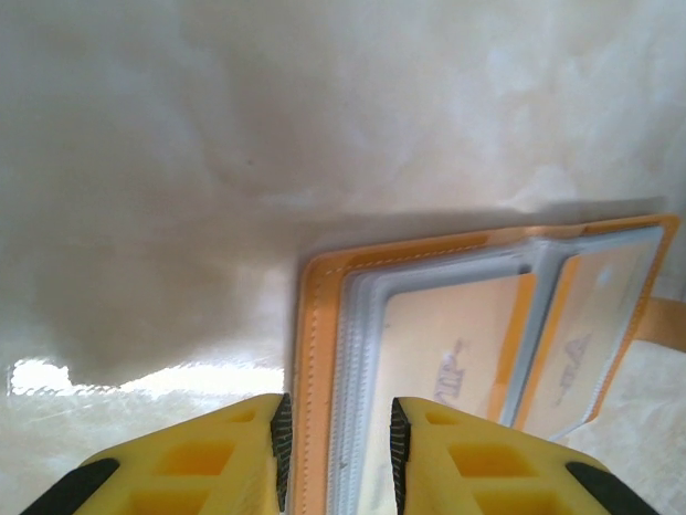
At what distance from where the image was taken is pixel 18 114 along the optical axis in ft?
0.23

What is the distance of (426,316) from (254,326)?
45 mm

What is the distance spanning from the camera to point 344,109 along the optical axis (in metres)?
0.10

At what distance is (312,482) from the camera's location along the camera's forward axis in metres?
0.13

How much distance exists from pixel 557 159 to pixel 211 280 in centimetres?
11.0

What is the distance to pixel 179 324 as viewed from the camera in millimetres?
96

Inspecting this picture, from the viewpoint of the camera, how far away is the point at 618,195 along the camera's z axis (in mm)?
158

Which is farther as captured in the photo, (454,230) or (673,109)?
(673,109)

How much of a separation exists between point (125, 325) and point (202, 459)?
36 mm

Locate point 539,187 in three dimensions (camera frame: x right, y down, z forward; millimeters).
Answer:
(62, -22, 136)

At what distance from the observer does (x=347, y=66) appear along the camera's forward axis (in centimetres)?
9.3

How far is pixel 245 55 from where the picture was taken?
8.3 centimetres

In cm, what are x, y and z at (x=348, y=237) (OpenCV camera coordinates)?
(0.1, -0.5, 10.9)

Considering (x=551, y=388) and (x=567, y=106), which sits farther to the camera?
(x=551, y=388)

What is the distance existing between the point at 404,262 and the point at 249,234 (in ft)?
0.13

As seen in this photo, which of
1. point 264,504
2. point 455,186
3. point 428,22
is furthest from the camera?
point 455,186

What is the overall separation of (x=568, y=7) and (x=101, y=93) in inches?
4.59

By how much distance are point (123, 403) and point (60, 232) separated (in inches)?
1.65

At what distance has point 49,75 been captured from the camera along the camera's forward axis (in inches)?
2.75

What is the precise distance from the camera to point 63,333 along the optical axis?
0.280 feet

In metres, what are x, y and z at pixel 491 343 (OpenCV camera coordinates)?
(0.045, 0.026, 0.132)

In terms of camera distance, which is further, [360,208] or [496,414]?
[496,414]

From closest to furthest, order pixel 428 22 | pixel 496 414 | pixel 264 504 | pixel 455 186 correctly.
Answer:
1. pixel 264 504
2. pixel 428 22
3. pixel 455 186
4. pixel 496 414
